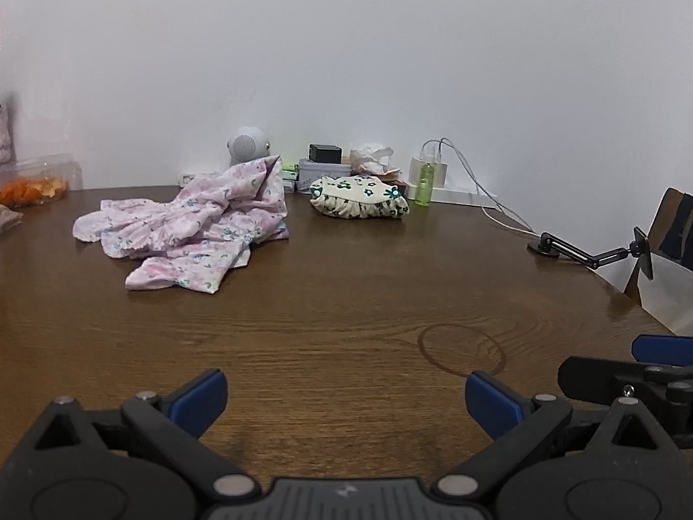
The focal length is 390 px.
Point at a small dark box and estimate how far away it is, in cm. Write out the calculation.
Location: (317, 152)
Endpoints: (309, 153), (341, 155)
Span in pixels = sqrt((341 - 309)^2 + (155 - 153)^2) = 32 px
Real span ≈ 6.5 cm
Distance = focal length * real span / span in pixels = 390 * 6.5 / 32 = 79.2 cm
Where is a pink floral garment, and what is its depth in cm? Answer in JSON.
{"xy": [192, 238], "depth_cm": 41.6}
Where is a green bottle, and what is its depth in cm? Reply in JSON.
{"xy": [425, 173], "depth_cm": 75.3}
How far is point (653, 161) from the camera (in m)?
0.90
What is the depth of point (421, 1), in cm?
65.9
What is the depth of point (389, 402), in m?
0.25
